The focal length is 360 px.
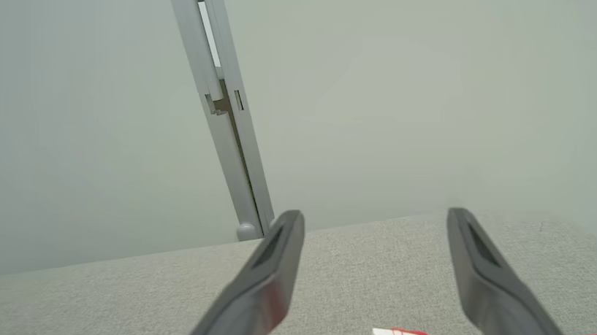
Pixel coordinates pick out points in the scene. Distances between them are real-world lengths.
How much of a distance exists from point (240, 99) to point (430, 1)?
0.360 m

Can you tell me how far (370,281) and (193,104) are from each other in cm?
47.9

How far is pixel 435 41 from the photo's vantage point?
0.598 meters

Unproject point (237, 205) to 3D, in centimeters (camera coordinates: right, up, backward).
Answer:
(-11.8, -7.7, -74.9)

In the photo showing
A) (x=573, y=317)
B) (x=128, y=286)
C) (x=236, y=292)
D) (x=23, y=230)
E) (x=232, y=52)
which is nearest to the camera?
(x=236, y=292)

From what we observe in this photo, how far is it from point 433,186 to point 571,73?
0.324 m

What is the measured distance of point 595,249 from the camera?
0.326m

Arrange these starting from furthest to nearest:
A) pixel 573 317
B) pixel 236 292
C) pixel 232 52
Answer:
pixel 232 52 → pixel 573 317 → pixel 236 292

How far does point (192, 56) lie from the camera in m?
0.651

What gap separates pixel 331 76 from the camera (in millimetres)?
637

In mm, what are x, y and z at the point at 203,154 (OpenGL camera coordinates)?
(-173, 23, -713)

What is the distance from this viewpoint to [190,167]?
0.723 metres

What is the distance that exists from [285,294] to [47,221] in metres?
0.855

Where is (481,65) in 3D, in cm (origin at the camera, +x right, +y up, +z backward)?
(32.0, 18.2, -60.2)

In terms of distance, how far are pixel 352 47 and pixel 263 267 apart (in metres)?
0.585

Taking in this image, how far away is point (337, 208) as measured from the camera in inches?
28.73

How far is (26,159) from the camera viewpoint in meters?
0.739

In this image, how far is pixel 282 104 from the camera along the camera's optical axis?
2.180 feet

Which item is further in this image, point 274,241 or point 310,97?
point 310,97

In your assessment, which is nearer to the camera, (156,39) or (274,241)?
(274,241)

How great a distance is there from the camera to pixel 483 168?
2.195ft

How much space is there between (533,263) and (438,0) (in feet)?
1.478

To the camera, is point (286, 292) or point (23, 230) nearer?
point (286, 292)
